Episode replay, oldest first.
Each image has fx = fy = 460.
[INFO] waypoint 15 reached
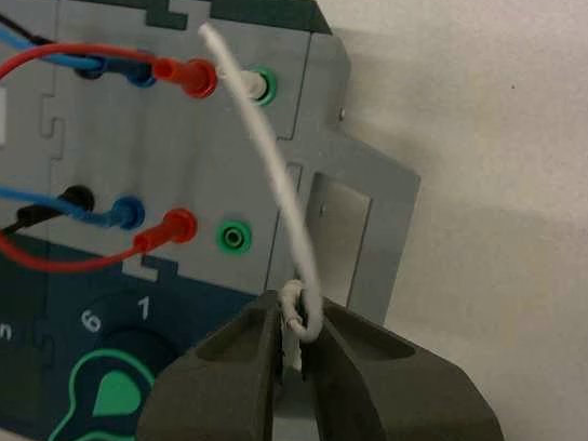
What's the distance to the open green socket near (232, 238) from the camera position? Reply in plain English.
Looking through the camera, the open green socket near (232, 238) is about 182 millimetres away.
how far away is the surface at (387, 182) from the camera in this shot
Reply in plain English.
Measured from the camera, the surface at (387, 182) is 167 millimetres away.
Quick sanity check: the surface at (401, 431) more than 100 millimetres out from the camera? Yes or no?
No
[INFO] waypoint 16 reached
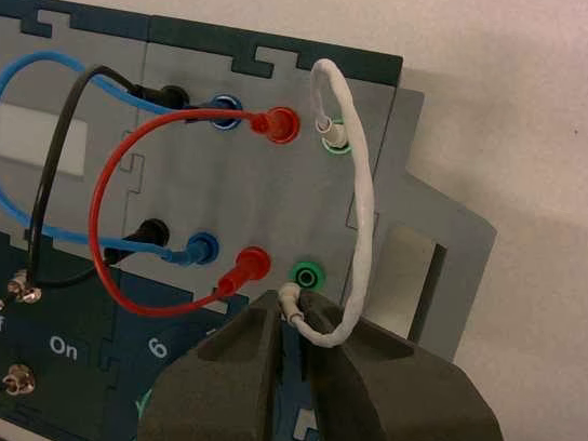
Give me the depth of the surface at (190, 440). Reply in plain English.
Seen from the camera, the surface at (190, 440) lies at a depth of 67 millimetres.
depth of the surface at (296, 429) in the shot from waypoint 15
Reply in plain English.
The distance between the lens and the surface at (296, 429) in the shot from waypoint 15 is 196 millimetres.
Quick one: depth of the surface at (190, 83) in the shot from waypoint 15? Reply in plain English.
From the look of it, the surface at (190, 83) in the shot from waypoint 15 is 160 millimetres from the camera.
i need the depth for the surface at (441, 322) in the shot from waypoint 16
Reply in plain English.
The surface at (441, 322) in the shot from waypoint 16 is at a depth of 182 millimetres.
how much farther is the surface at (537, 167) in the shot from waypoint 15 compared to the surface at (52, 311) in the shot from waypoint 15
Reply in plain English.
Behind the surface at (52, 311) in the shot from waypoint 15, at a greater camera distance, sits the surface at (537, 167) in the shot from waypoint 15, by 32 millimetres.
